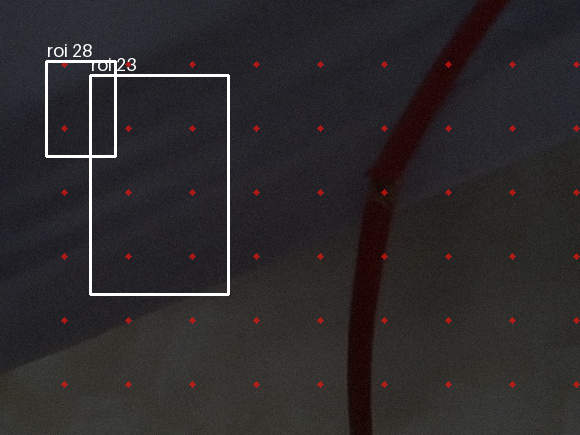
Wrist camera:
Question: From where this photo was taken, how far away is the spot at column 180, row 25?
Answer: approx. 16.1 cm

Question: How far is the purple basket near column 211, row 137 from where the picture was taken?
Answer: approx. 15.6 cm

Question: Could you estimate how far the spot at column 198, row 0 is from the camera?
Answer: approx. 16.1 cm

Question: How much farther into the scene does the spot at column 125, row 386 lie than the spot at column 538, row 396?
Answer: approx. 2.2 cm

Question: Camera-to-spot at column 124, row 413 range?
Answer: approx. 15.5 cm

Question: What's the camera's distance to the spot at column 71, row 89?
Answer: approx. 16.6 cm

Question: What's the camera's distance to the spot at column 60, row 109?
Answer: approx. 16.6 cm

